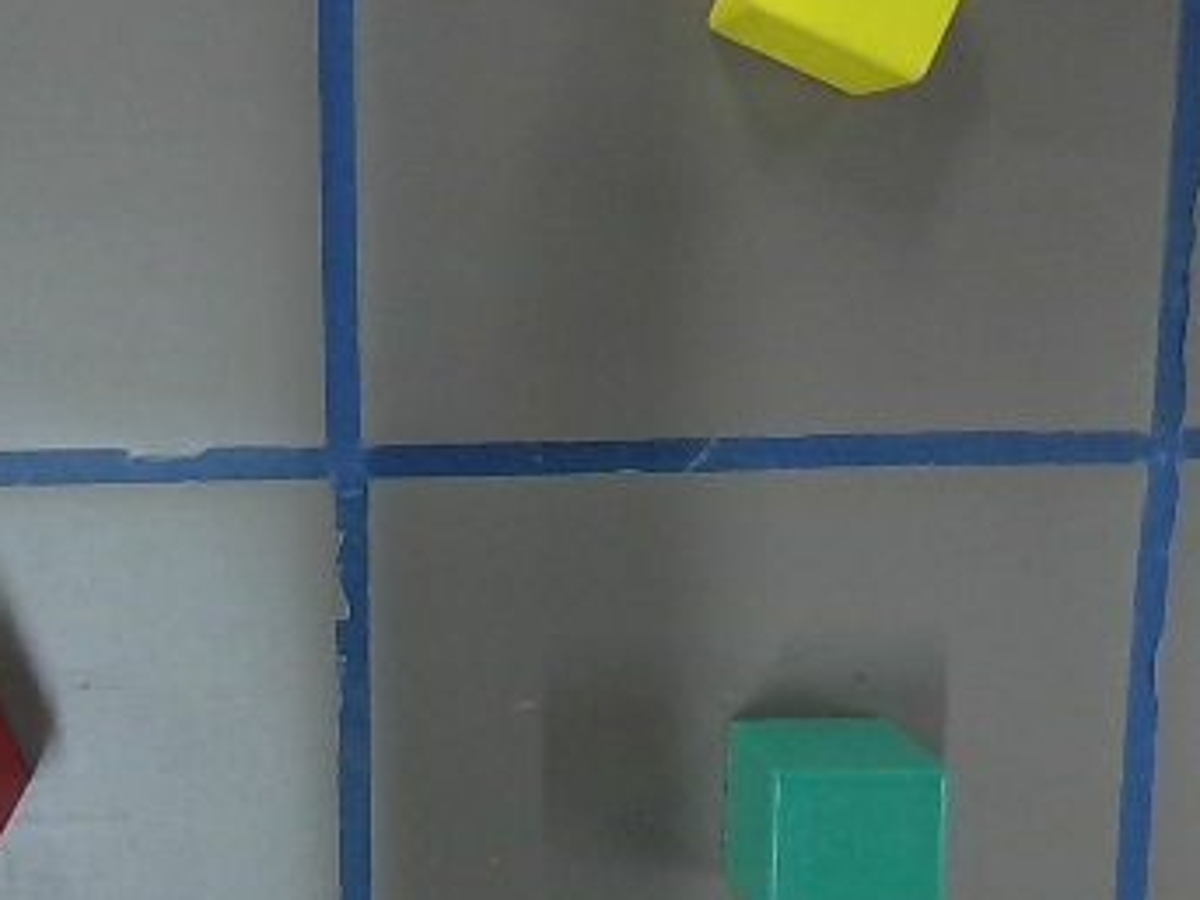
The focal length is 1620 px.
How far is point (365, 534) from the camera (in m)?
0.475
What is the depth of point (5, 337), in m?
0.462
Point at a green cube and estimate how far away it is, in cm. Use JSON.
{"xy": [837, 807], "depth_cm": 44.2}
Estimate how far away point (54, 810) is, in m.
0.485
